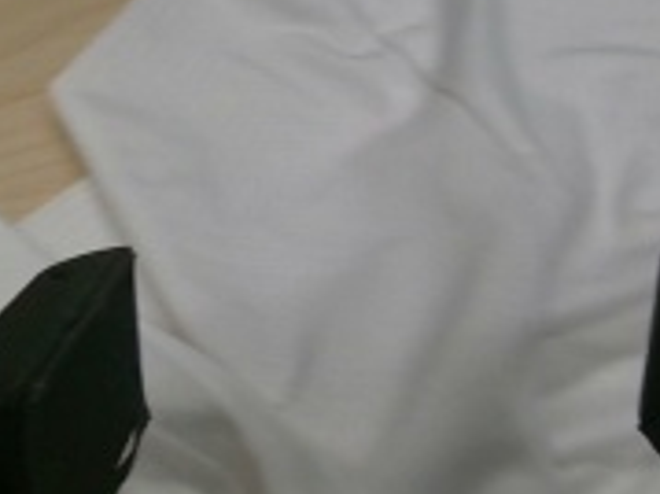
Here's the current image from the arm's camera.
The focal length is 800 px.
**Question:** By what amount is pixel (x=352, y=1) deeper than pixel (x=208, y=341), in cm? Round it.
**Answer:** about 6 cm

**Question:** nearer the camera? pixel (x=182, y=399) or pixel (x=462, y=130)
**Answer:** pixel (x=182, y=399)

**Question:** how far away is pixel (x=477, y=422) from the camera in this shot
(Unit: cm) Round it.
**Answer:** about 15 cm

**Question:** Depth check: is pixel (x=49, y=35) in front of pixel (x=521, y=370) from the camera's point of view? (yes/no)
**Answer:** no

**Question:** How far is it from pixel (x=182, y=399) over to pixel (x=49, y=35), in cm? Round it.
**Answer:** about 11 cm

